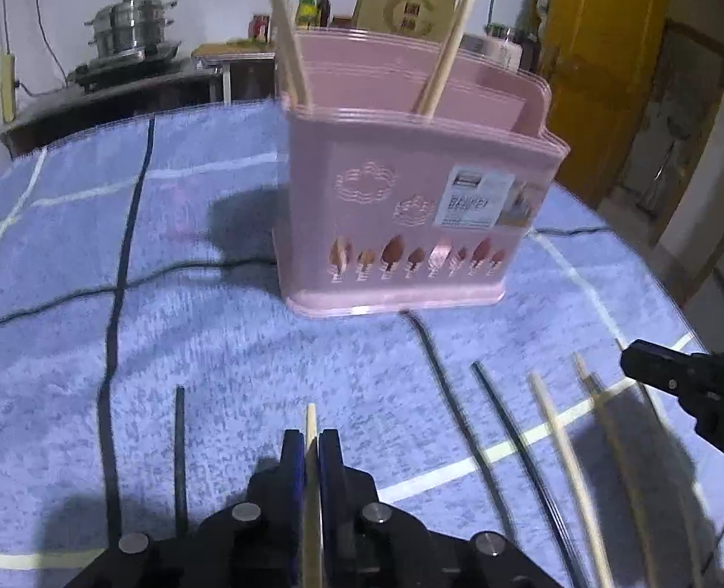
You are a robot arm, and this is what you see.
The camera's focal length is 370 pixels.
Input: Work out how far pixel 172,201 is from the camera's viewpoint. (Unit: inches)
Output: 10.2 inches
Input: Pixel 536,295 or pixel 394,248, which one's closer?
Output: Pixel 394,248
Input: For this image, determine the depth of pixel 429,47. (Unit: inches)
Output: 7.6 inches
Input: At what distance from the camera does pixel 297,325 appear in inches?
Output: 7.3 inches
